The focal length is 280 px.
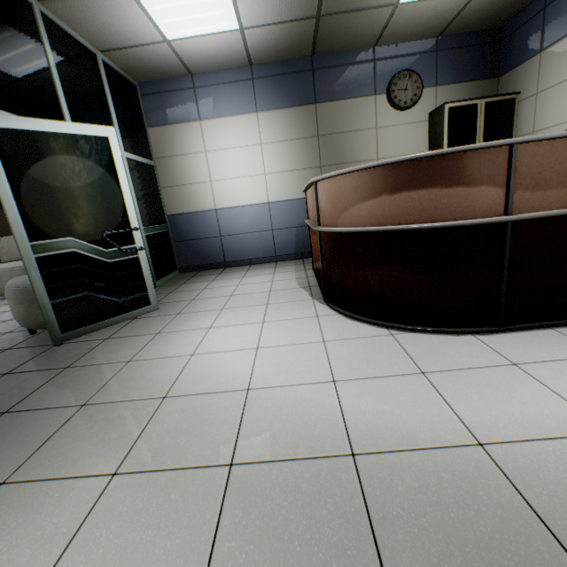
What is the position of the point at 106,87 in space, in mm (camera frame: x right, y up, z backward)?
(-2415, 2681, -3873)

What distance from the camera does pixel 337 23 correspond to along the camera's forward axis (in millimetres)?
3834

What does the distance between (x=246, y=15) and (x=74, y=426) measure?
452 cm

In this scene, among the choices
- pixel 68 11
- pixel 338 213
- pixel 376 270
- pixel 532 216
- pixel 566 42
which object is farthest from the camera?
pixel 566 42

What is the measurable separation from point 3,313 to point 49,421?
3.85 m

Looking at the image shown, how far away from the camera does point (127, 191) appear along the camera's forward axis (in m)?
3.01

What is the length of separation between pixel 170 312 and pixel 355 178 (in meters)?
2.43

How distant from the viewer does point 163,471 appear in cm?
118

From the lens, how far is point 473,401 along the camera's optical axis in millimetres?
1344

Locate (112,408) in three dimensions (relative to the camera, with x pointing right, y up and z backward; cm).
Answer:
(-99, -72, -163)

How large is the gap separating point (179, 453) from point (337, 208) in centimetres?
195

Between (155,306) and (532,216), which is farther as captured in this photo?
(155,306)

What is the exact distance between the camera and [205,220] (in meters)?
5.34

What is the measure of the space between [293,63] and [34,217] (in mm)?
4410

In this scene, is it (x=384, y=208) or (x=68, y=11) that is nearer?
(x=384, y=208)

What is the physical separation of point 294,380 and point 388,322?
3.08 feet

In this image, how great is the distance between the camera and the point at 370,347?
194cm

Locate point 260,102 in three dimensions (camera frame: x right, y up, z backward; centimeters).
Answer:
(-40, 307, -481)

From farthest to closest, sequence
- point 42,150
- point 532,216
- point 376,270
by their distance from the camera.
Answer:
point 42,150 → point 376,270 → point 532,216

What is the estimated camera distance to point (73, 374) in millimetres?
2092

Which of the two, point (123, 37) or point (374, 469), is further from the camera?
point (123, 37)

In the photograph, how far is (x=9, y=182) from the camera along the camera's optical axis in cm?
235

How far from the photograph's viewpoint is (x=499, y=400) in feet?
4.36
